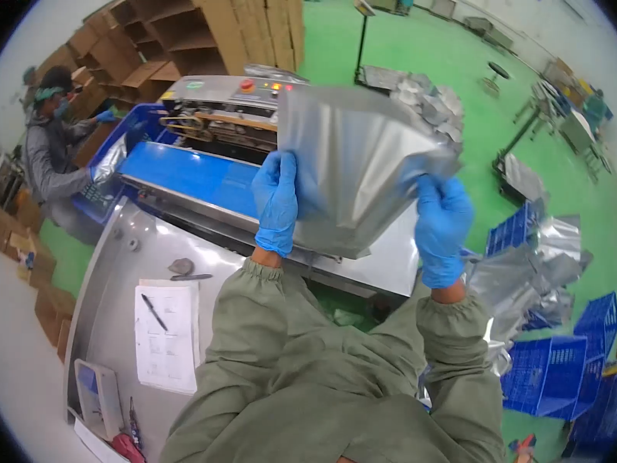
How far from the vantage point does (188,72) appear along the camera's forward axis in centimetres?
95.6

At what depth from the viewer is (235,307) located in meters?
0.32

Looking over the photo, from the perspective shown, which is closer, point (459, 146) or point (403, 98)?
point (459, 146)

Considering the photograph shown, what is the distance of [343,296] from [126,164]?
105.7 cm

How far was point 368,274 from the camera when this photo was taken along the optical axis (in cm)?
59.9

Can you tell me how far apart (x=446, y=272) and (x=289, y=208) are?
0.21 metres

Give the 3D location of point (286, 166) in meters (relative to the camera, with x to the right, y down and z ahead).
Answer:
(-0.028, -0.082, 0.290)

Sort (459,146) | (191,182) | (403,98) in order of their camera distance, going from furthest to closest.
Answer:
1. (403,98)
2. (459,146)
3. (191,182)

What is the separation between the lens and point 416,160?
0.22 metres

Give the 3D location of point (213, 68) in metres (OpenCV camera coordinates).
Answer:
(-0.490, -0.828, 0.925)

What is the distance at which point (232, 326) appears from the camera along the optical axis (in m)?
0.32

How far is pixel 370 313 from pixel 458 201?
2.865 feet

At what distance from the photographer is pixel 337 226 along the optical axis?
32.0cm

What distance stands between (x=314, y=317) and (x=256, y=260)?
1.262 feet

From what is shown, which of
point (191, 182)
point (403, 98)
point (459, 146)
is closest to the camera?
point (191, 182)

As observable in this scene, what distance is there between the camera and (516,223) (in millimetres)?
870

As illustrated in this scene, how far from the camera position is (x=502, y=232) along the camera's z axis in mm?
985

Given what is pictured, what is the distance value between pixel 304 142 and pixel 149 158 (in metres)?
0.64

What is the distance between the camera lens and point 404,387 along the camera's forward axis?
17.20 inches

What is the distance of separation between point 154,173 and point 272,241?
1.788 ft

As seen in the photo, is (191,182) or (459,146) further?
(459,146)

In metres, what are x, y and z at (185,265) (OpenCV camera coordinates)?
(-0.347, 0.095, 0.602)
